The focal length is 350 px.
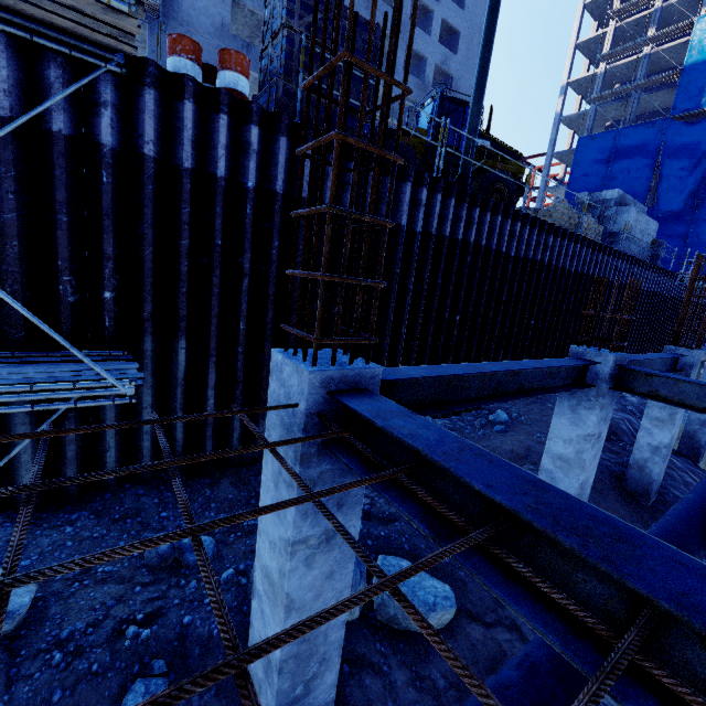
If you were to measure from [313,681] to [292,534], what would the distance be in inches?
62.0

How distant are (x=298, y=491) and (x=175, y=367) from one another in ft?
14.7

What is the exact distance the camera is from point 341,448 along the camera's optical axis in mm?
2336

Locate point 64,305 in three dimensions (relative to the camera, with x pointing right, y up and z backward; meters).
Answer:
(-4.02, 0.67, -4.91)

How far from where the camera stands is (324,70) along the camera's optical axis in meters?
2.09

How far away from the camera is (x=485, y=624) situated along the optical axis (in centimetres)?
530

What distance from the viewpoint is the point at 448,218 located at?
8.74 meters

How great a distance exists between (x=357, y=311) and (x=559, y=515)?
160 centimetres

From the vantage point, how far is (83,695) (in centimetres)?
350

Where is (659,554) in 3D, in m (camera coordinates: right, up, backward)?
(0.98, -0.64, -1.13)

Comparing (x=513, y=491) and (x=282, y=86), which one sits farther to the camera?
(x=282, y=86)

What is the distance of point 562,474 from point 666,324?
22.0 meters

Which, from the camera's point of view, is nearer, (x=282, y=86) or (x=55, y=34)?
(x=55, y=34)

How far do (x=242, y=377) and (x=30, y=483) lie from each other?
18.0 ft

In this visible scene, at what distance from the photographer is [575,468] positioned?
5.57 m

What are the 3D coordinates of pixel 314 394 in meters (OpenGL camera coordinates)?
(-0.25, -0.27, -2.29)

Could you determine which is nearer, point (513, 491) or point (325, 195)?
point (513, 491)

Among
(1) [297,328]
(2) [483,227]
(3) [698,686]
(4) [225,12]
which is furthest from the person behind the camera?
(4) [225,12]

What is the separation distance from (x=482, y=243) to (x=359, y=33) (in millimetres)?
5507

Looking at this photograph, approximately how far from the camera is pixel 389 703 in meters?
4.06

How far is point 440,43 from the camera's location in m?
39.1

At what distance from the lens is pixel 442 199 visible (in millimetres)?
8664

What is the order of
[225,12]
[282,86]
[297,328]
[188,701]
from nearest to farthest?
[297,328], [188,701], [282,86], [225,12]
